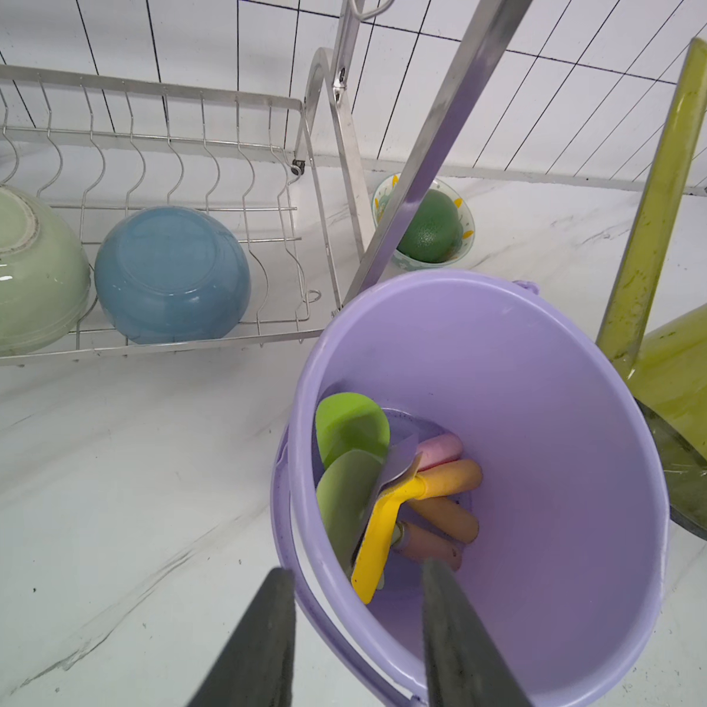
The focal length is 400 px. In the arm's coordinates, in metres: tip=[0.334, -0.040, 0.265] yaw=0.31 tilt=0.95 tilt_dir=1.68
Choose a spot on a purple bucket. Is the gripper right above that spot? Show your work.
Purple bucket: at (452, 344)
Spot straight below the gripper: (308, 573)
Gap right in the picture ~ 0.103 m
Gap up in the picture ~ 0.125 m
Picture right, in the arm's axes = (cos(yaw), sin(yaw)) = (cos(0.31), sin(0.31)) = (0.952, 0.305)
Picture up, in the arm's axes = (-sin(yaw), cos(yaw)) = (-0.305, 0.952)
Move = gap right * picture right + gap up * picture up = 0.103 * (0.952, 0.305) + 0.125 * (-0.305, 0.952) = (0.060, 0.150) m
Target = tip + move = (0.334, -0.040) + (0.060, 0.150) = (0.394, 0.110) m
Length of the move = sqrt(0.060**2 + 0.150**2) = 0.162 m
Lined up (within 0.02 m)? 0.162 >= 0.02, so no
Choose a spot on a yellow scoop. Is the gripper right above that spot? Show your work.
Yellow scoop: at (456, 477)
Spot straight below the gripper: (308, 573)
Gap right in the picture ~ 0.121 m
Gap up in the picture ~ 0.053 m
Picture right, in the arm's axes = (cos(yaw), sin(yaw)) = (cos(0.31), sin(0.31)) = (0.952, 0.305)
Picture up, in the arm's axes = (-sin(yaw), cos(yaw)) = (-0.305, 0.952)
Move = gap right * picture right + gap up * picture up = 0.121 * (0.952, 0.305) + 0.053 * (-0.305, 0.952) = (0.099, 0.087) m
Target = tip + move = (0.334, -0.040) + (0.099, 0.087) = (0.433, 0.047) m
Length of the move = sqrt(0.099**2 + 0.087**2) = 0.132 m
Lined up (within 0.02 m)? 0.132 >= 0.02, so no
